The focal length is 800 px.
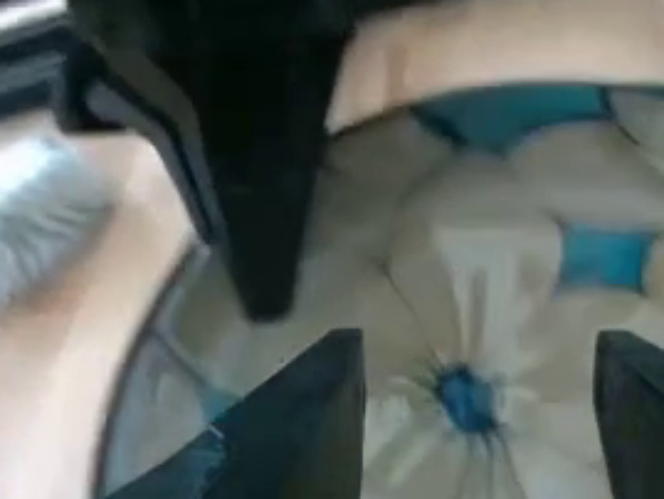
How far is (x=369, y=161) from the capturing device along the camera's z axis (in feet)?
0.800

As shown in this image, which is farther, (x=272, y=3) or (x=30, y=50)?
(x=30, y=50)

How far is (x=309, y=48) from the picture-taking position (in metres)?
0.206

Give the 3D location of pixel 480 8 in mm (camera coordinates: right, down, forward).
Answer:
(70, -113, 366)

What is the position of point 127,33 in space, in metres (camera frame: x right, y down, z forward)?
(-0.049, -0.053, 0.198)

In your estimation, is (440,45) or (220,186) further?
(440,45)

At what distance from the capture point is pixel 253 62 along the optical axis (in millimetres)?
203

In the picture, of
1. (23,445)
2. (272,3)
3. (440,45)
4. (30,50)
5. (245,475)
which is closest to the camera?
(245,475)

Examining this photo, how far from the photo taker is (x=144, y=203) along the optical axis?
0.377m

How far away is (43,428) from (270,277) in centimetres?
15.2

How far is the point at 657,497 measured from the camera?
3.26 inches

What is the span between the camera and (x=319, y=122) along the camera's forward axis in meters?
0.212

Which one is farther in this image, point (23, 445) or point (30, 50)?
point (30, 50)

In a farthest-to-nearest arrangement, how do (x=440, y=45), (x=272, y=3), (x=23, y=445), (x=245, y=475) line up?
1. (x=440, y=45)
2. (x=23, y=445)
3. (x=272, y=3)
4. (x=245, y=475)

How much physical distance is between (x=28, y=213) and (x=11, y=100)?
0.141m

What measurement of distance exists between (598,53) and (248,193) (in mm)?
182

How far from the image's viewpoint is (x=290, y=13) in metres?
0.194

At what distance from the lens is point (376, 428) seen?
21.6 centimetres

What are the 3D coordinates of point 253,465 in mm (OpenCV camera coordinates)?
(-6, 18, 68)

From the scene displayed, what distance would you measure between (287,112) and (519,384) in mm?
94

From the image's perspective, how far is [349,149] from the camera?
24.4 cm

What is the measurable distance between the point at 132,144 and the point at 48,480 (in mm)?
176

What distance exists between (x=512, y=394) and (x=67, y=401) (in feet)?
0.606
